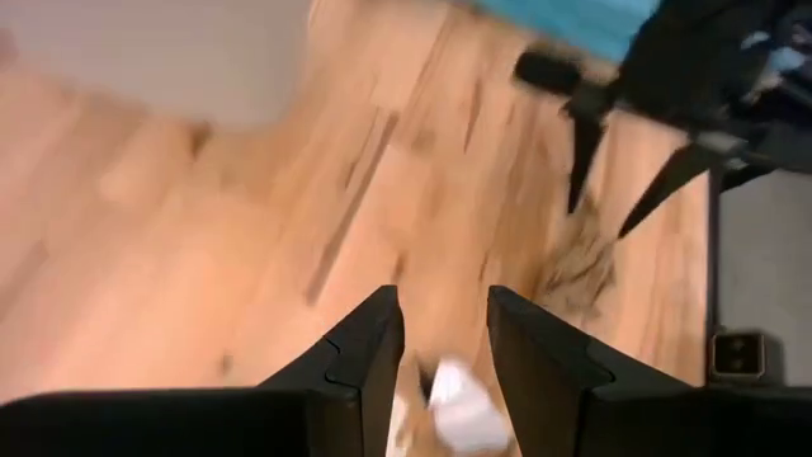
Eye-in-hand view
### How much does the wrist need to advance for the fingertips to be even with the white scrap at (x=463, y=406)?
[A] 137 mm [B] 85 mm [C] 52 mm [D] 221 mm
[A]

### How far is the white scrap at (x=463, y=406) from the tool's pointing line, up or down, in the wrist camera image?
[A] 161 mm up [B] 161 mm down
[B]

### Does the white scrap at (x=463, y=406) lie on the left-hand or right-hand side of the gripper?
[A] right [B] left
[A]

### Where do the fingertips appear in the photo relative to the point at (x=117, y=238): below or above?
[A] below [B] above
[A]

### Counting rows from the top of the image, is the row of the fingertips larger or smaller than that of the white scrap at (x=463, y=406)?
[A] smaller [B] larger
[A]

